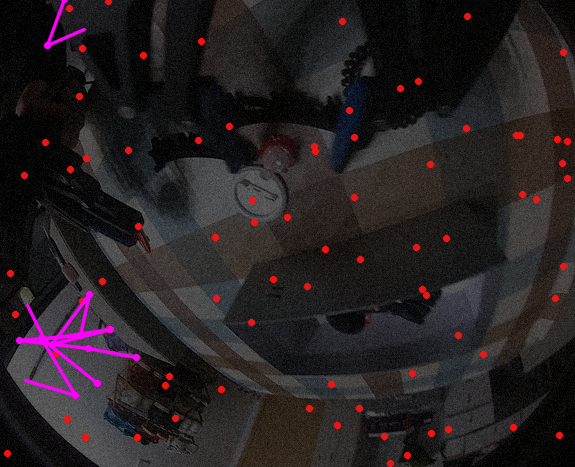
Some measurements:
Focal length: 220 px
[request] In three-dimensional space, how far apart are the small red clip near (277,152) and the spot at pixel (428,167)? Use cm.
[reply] 9.6
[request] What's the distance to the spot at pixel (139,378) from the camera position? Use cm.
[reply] 85.6
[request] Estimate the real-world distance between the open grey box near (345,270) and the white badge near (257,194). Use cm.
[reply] 7.8
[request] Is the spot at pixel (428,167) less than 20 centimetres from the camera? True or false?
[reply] true
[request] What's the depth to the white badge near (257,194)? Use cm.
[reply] 15.3
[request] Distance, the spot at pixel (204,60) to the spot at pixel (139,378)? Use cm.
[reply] 154.5
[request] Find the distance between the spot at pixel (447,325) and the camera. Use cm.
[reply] 13.3
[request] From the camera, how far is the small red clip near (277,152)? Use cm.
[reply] 12.7
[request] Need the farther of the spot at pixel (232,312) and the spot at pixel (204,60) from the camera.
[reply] spot at pixel (232,312)
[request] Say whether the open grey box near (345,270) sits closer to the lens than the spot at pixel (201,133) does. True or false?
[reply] false
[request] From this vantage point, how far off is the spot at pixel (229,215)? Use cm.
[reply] 17.2
